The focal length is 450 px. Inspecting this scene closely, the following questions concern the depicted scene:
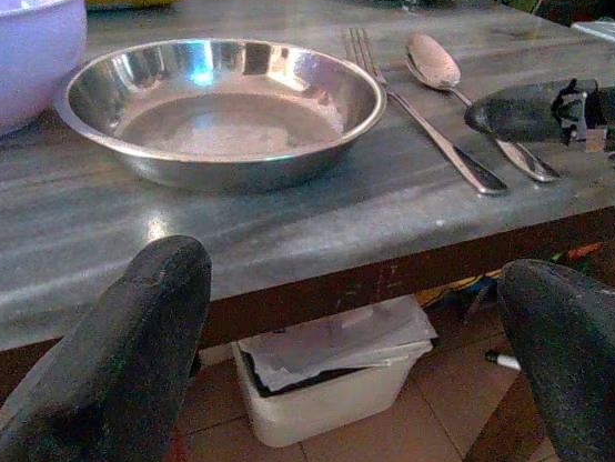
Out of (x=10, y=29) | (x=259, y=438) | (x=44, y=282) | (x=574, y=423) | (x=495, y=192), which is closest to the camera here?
(x=574, y=423)

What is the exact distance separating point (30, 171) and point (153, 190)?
0.06 m

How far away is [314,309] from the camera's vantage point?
20.6 cm

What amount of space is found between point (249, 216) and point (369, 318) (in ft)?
1.93

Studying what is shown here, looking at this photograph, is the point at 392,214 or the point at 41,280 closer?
the point at 41,280

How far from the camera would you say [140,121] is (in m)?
0.25

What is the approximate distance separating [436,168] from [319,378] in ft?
1.74

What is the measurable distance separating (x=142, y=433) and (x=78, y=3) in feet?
0.73

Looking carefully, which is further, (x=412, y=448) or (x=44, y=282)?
(x=412, y=448)

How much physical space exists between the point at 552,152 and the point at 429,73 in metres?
0.12

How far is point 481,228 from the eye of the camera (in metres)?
0.22

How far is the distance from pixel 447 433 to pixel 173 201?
85.2cm

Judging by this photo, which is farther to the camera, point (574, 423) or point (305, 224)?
point (305, 224)

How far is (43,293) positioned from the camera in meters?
0.16

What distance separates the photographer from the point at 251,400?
71.2 cm

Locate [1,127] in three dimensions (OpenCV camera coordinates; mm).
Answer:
(-149, -51, 225)

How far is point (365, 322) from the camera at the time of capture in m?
0.75

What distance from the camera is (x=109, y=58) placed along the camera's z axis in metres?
0.25

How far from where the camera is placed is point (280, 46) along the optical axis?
11.22 inches

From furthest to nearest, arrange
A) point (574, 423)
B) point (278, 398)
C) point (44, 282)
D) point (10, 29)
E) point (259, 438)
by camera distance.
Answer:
point (259, 438) → point (278, 398) → point (10, 29) → point (44, 282) → point (574, 423)

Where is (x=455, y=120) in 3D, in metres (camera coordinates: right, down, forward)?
(0.095, -0.071, 0.289)

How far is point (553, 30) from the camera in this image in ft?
1.64

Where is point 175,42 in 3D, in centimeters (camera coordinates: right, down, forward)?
(-7.9, -11.4, 27.6)
